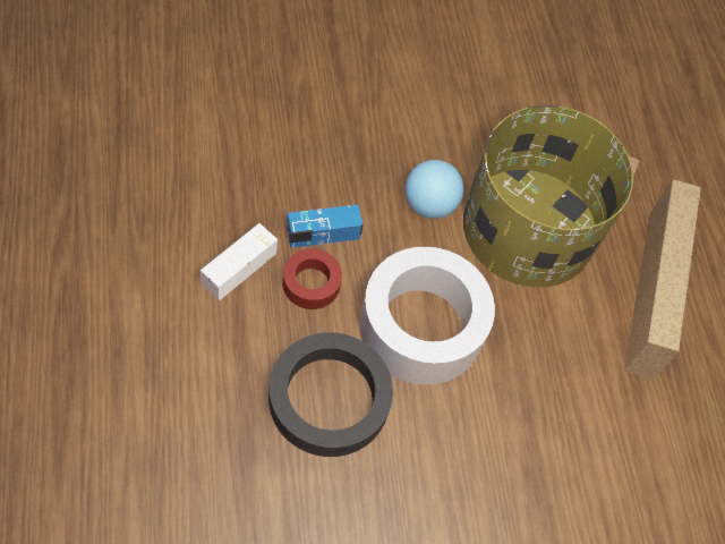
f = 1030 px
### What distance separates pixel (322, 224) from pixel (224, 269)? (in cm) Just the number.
10.2

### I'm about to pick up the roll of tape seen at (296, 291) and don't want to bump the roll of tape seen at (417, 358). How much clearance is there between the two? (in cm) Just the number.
2.6

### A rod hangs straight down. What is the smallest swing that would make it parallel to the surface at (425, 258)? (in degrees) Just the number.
90

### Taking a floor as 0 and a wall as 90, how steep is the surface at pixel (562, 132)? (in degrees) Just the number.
90

